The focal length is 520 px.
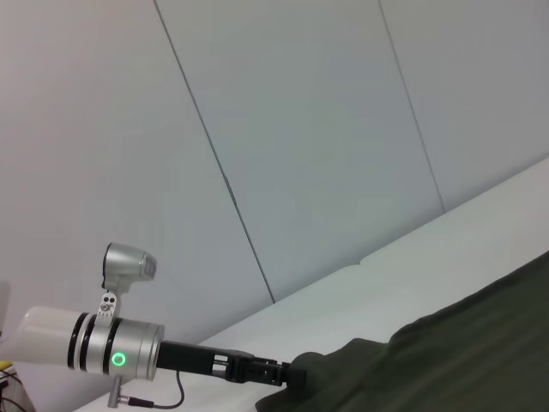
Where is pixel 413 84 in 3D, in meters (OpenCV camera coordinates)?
(0.250, -0.230, 0.971)

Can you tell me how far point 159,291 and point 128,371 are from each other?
0.334m

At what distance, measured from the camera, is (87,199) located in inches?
31.25

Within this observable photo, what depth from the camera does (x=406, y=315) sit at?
656 millimetres

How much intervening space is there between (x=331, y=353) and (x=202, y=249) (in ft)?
1.037

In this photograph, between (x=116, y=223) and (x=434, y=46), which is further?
(x=434, y=46)

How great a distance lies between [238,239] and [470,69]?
1.826ft

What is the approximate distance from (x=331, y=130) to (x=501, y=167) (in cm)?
38.2

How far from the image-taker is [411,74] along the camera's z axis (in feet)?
3.172

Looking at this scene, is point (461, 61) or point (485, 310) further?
point (461, 61)

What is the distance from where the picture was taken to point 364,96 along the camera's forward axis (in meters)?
0.939

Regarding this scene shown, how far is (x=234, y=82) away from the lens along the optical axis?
857 millimetres

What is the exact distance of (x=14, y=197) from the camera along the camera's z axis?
75.9 centimetres

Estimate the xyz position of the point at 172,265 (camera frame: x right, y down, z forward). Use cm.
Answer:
(-17.3, 9.3, 84.5)

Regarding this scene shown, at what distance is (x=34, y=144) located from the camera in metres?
0.763

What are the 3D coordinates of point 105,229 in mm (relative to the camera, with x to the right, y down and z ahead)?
(-268, 33, 805)

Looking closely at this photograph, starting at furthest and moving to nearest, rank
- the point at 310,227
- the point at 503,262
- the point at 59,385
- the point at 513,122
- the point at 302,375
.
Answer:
the point at 513,122
the point at 310,227
the point at 59,385
the point at 503,262
the point at 302,375

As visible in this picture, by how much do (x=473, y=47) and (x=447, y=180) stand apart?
0.259 m

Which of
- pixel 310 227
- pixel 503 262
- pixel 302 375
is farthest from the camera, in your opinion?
pixel 310 227

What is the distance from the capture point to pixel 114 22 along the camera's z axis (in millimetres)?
786

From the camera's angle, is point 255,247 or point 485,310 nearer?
point 485,310

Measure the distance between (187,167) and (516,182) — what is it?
0.623 metres

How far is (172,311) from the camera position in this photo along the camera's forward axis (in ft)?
2.783
